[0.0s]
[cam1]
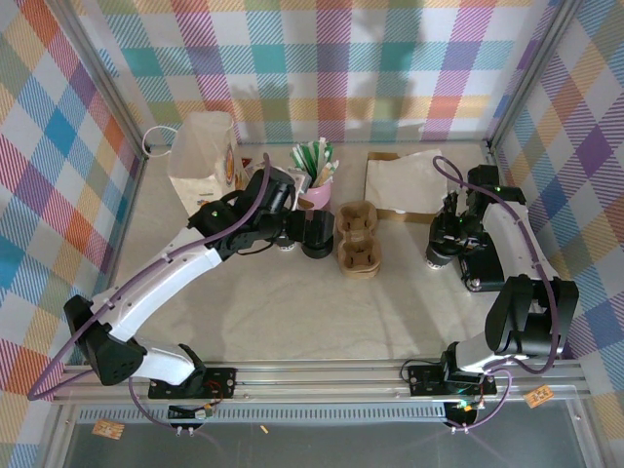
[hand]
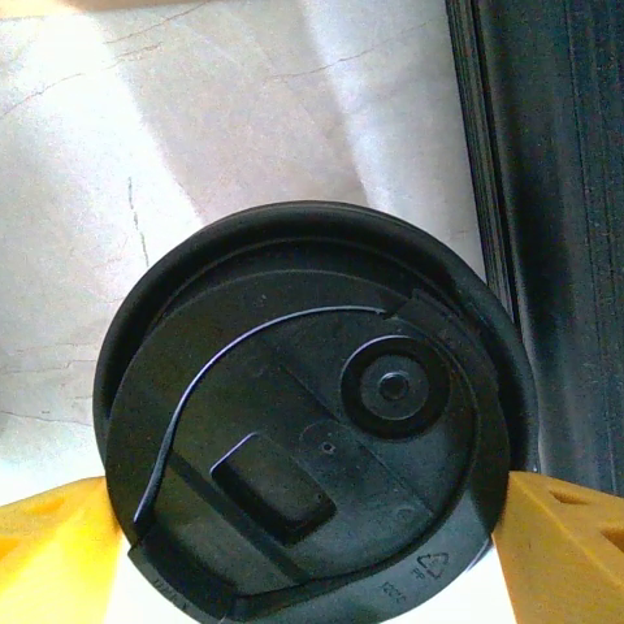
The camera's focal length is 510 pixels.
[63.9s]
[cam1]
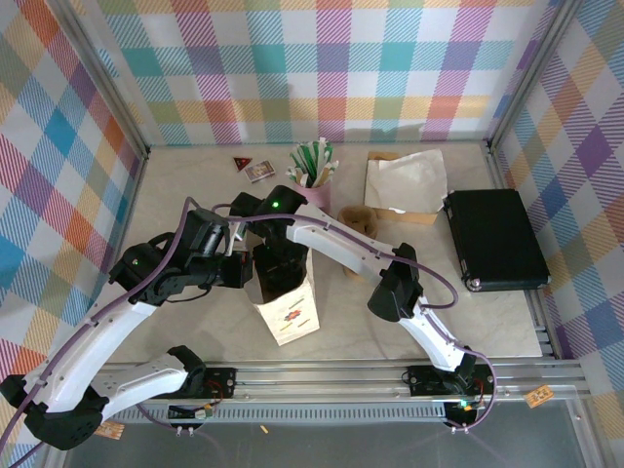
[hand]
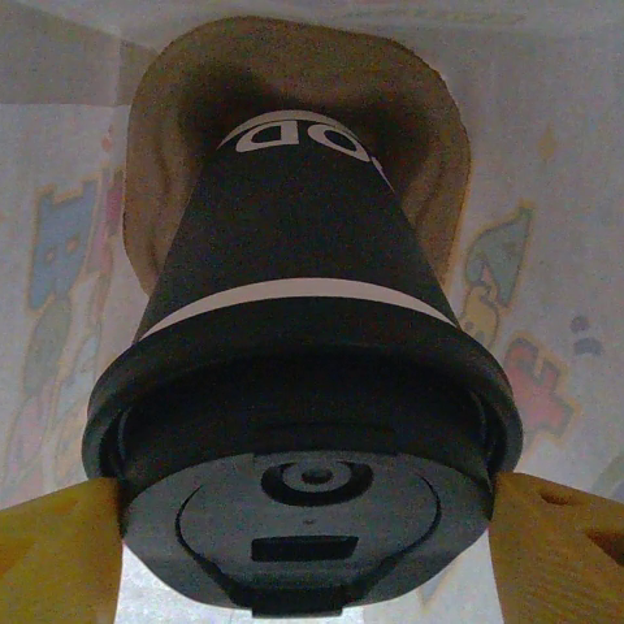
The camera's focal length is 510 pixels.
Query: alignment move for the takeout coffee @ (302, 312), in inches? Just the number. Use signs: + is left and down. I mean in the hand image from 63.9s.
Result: (0.0, -1.5)
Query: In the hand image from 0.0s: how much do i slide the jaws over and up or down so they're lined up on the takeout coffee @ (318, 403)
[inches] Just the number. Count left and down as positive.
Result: (-0.1, -0.9)
